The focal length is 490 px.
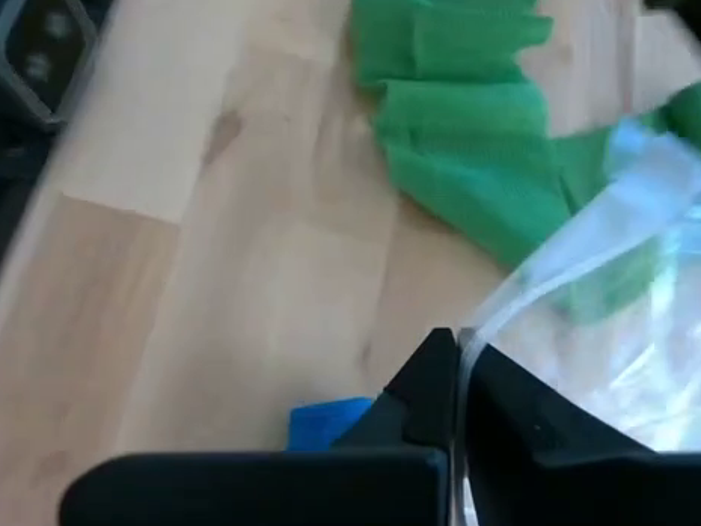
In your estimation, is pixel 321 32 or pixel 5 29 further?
pixel 321 32

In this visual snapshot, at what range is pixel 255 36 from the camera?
9.09 inches

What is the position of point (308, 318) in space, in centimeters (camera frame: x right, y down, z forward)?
(-1.7, 2.3, 20.6)

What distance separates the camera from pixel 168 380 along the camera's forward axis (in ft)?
0.626

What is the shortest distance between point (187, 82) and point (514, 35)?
0.539ft

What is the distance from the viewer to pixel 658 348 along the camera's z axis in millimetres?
231

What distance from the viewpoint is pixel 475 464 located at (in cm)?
8.2

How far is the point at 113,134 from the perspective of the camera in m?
0.208

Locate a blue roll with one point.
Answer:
(329, 422)

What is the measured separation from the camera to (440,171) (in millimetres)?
220

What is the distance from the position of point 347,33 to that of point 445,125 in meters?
0.068

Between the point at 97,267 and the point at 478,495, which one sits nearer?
the point at 478,495

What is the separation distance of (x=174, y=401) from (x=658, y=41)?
1.123 feet

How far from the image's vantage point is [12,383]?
181 millimetres

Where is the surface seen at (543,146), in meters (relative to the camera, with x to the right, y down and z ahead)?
(0.102, -0.061, 0.246)

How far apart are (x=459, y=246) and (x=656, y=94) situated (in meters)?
0.176

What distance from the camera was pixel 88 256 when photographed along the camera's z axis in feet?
0.642

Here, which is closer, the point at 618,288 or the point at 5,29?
the point at 5,29
